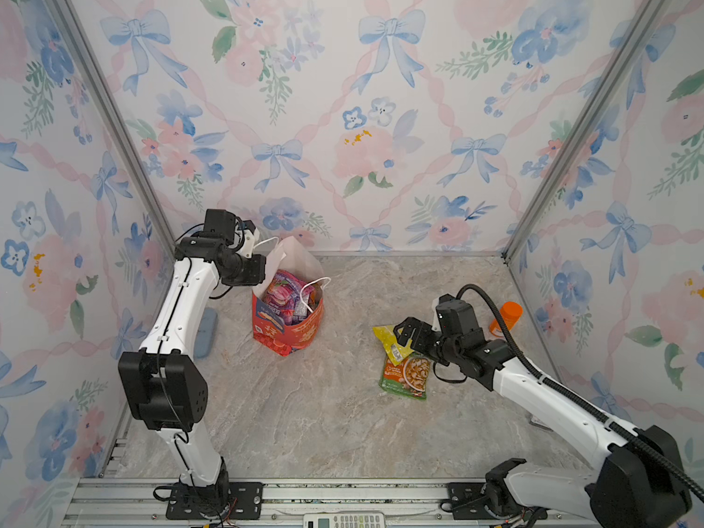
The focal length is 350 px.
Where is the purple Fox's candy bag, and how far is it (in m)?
(290, 297), 0.852 m
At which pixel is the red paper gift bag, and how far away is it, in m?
(288, 308), 0.844 m
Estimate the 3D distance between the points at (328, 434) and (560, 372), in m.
0.698
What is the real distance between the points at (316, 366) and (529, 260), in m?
0.818
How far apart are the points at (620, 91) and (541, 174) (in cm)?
25.2
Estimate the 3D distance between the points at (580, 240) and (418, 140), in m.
0.509
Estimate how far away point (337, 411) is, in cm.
88.6
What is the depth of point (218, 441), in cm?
83.3
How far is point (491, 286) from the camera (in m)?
1.148
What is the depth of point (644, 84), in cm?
75.0
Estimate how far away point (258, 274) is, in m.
0.758
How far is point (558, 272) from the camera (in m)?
1.021
